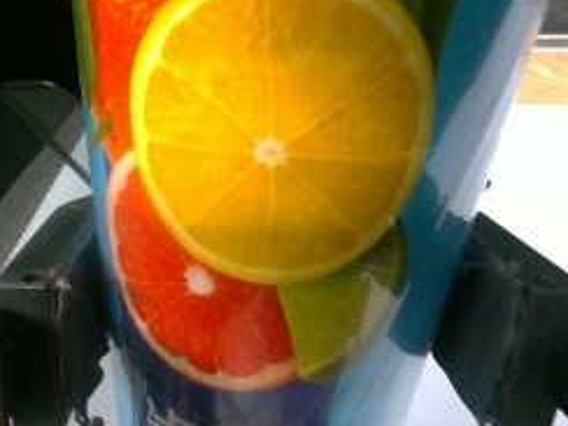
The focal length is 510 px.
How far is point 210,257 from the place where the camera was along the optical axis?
6.1cm

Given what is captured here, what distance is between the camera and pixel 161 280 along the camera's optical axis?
0.064m

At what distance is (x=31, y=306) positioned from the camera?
6.7 centimetres

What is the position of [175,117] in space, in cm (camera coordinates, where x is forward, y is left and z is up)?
(5.4, 1.2, 1.0)

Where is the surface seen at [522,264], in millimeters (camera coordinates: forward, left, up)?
(81, -35, -8)

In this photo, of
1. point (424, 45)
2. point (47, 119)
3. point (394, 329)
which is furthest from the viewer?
point (47, 119)

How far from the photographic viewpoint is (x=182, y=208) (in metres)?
0.059

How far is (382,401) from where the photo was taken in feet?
0.273

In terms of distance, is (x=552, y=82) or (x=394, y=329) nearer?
(x=394, y=329)

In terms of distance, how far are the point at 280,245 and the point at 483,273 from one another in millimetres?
38

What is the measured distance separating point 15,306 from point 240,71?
0.046m

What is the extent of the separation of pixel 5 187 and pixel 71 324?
0.308 metres

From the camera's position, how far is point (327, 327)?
2.69 inches

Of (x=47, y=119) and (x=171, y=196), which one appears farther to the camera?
(x=47, y=119)

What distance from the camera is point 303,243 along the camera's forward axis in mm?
61

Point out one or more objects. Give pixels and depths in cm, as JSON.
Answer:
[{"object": "tube", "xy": [266, 161], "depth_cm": 5.6}]

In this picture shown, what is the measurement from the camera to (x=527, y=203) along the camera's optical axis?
13.67 inches

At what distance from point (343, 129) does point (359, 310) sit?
0.084ft
